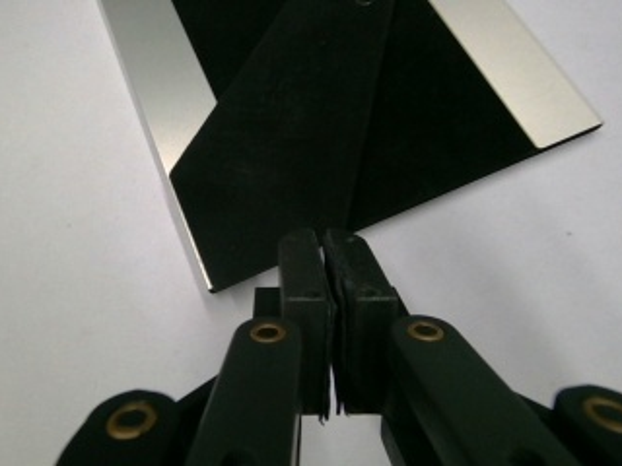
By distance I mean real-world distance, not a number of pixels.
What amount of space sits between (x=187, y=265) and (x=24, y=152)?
8.5cm

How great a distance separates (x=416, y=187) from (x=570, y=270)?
6.0cm

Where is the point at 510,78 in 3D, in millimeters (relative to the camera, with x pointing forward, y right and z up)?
(177, 81, 63)

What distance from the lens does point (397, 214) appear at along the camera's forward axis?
15.7cm

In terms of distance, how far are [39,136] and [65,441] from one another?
116 millimetres

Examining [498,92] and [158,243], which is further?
[498,92]

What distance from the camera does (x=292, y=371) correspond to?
0.201 feet

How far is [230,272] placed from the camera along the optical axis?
147 millimetres

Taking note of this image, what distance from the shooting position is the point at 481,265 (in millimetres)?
152

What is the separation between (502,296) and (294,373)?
11.1 cm

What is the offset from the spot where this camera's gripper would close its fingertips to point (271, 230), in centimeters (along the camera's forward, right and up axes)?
(3.9, -1.6, 1.0)

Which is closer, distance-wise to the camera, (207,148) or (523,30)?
(207,148)

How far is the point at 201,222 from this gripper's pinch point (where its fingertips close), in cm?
5.9

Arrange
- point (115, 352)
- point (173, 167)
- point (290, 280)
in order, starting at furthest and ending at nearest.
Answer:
point (173, 167) → point (115, 352) → point (290, 280)

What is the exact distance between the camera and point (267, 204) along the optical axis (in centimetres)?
15.5

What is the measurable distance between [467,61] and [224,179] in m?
0.112

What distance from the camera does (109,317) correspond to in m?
0.142

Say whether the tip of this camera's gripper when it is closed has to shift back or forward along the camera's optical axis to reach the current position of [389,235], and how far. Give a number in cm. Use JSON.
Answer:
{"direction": "forward", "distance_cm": 4.2}

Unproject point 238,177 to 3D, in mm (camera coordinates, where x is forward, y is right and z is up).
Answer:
(158, -28, 21)

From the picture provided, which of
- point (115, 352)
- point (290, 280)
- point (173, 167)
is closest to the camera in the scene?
point (290, 280)

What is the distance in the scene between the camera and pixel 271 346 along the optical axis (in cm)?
6.7

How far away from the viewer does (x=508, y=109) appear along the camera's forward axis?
0.172 metres

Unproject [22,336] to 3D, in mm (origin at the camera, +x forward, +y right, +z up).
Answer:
(139, -100, -36)

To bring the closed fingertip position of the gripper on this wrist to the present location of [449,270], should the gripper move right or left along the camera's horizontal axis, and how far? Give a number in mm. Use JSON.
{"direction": "right", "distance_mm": 47}

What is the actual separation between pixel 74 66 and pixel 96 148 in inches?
1.69

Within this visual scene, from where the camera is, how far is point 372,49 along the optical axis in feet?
0.588

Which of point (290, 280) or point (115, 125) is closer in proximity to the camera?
point (290, 280)
